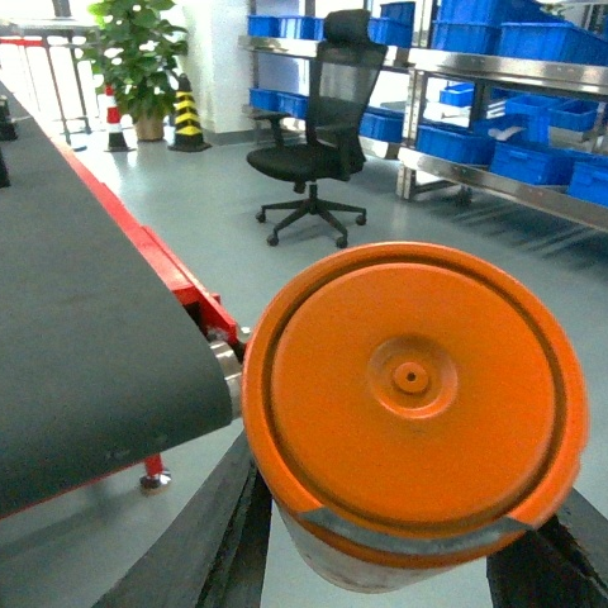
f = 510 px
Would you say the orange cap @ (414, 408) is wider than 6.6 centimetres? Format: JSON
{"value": false}
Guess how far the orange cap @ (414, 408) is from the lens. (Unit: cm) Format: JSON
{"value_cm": 6.6}
